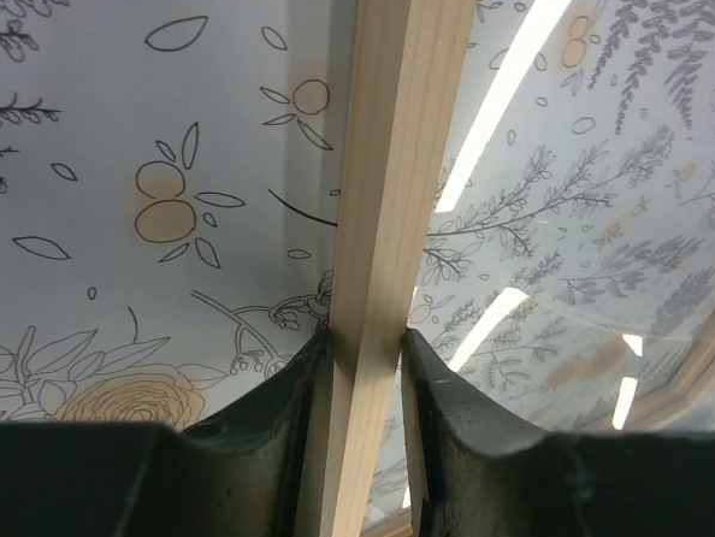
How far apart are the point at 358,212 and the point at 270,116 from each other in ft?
0.097

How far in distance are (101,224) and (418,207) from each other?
0.069 meters

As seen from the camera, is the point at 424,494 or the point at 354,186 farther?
the point at 354,186

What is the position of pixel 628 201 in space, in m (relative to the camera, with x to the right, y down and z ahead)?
(0.111, -0.027, 0.189)

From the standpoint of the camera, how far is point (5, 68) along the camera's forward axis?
79mm

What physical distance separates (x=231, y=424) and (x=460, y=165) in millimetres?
96

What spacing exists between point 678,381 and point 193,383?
16.58 inches

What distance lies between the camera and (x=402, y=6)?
8.9cm

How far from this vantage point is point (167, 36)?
8.6 cm

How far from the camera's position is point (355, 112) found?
10.8 centimetres

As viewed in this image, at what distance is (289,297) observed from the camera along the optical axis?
5.36 inches

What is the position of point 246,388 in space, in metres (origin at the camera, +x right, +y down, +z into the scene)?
(-0.035, 0.038, 0.150)

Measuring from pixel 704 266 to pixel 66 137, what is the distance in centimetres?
31.6

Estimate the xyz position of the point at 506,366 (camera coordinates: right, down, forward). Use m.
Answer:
(0.072, 0.047, 0.225)

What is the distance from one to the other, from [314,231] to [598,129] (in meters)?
0.102

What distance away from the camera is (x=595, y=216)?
0.184m

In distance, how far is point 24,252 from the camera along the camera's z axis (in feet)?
0.317

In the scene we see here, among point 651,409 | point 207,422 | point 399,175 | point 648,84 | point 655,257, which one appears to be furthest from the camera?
point 651,409

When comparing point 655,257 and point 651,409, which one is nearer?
point 655,257

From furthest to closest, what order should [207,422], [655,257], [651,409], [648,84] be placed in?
[651,409] > [655,257] > [648,84] > [207,422]

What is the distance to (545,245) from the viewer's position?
18.0 centimetres

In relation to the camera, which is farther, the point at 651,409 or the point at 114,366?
the point at 651,409

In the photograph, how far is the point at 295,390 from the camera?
0.303 ft
